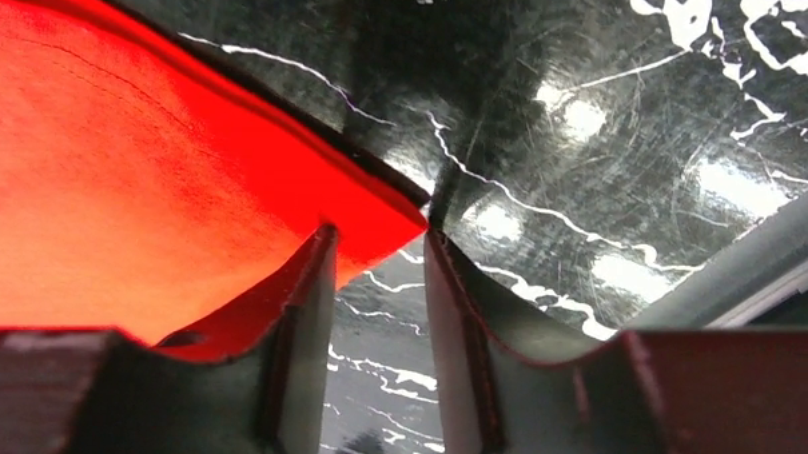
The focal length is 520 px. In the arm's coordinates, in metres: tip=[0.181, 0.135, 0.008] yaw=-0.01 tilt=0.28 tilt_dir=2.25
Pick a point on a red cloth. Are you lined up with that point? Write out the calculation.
Red cloth: at (132, 190)
Where the gripper would land: (380, 241)
Error right in the picture ≈ -0.073 m
Error up in the picture ≈ 0.010 m
Picture right, in the arm's axes = (cos(yaw), sin(yaw)) = (cos(-0.01), sin(-0.01)) = (1.000, -0.010)
Picture up, in the arm's axes = (-sin(yaw), cos(yaw)) = (0.010, 1.000)
Move = error right · picture right + error up · picture up = -0.073 · (1.000, -0.010) + 0.010 · (0.010, 1.000) = (-0.073, 0.011) m
Target = tip + move = (0.181, 0.135) + (-0.073, 0.011) = (0.108, 0.146) m
Distance to move = √((-0.073)² + 0.011²) = 0.074 m
Lined up (within 0.02 m)? 0.074 ≥ 0.02, so no
